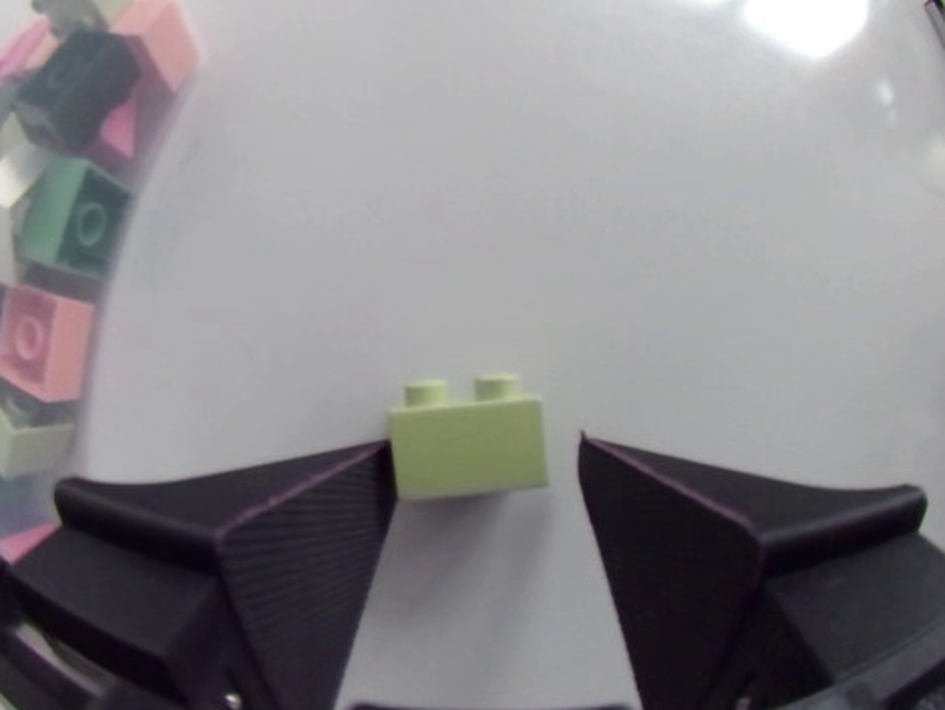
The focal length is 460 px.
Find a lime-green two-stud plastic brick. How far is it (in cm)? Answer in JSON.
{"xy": [467, 435], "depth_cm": 8.9}
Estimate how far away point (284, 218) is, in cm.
12.1
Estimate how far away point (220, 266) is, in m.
0.118
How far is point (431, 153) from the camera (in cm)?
12.6
